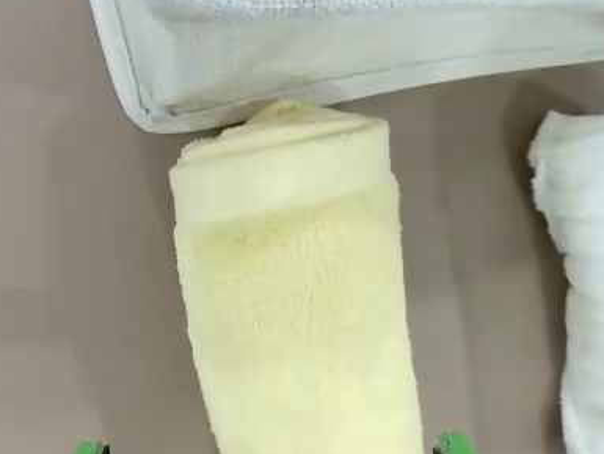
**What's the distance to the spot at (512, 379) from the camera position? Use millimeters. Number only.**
279

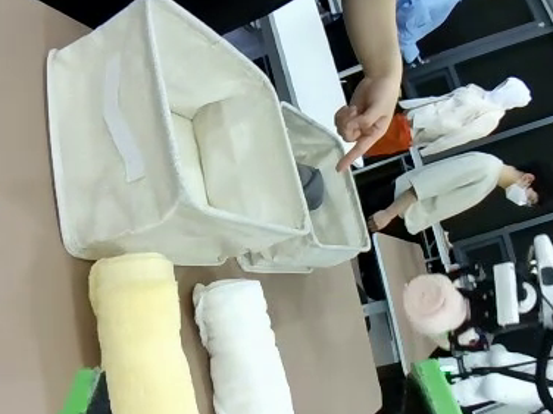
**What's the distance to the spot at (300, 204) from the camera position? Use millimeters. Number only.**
652

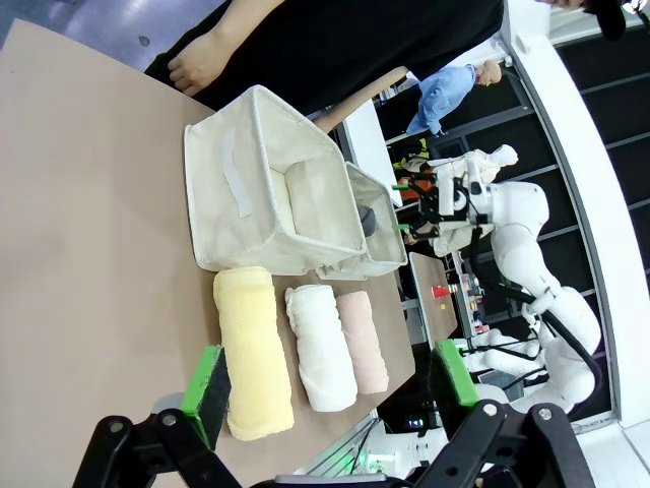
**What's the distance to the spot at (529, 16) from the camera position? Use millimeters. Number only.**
3282

